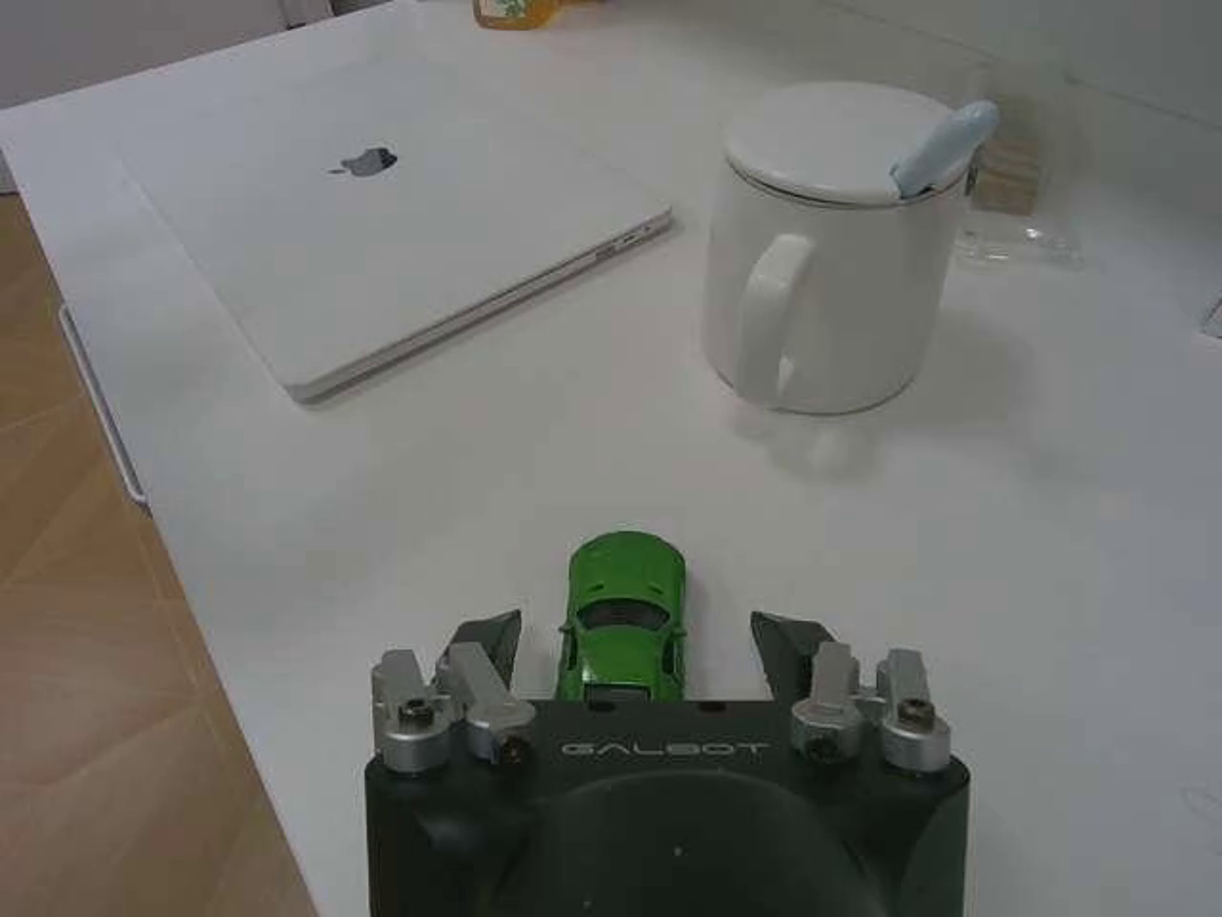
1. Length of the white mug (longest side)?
12.3 centimeters
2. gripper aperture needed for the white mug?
8.6 centimeters
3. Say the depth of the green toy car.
22.6 centimeters
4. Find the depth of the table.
24.8 centimeters
